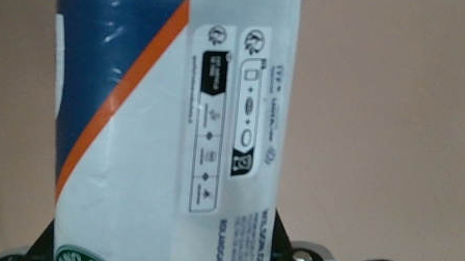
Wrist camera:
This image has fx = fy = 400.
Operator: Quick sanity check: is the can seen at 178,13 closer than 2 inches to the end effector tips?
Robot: No.
